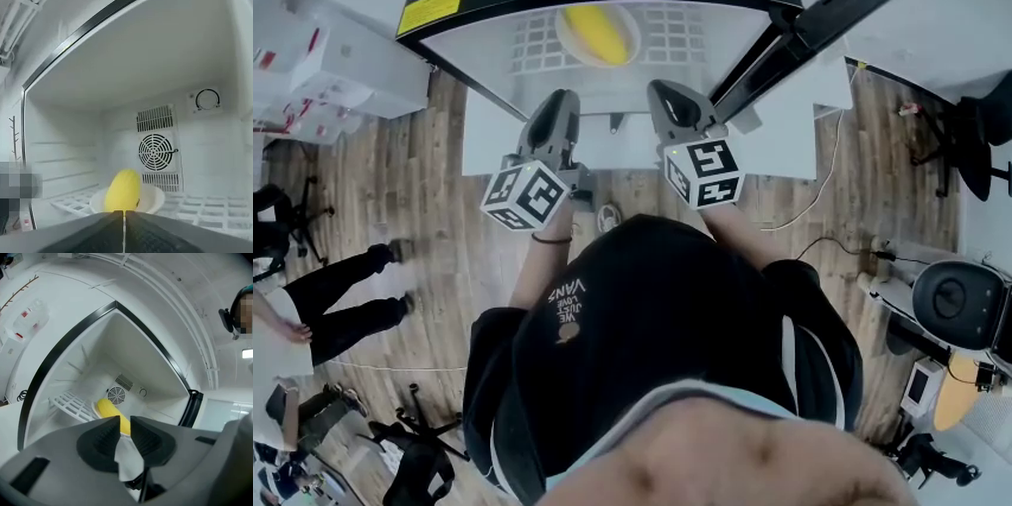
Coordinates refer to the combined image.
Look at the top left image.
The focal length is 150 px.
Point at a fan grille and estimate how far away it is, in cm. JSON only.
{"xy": [157, 150], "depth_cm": 31.4}
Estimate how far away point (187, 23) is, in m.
0.129
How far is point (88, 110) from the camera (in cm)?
40.1
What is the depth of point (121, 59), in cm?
19.8
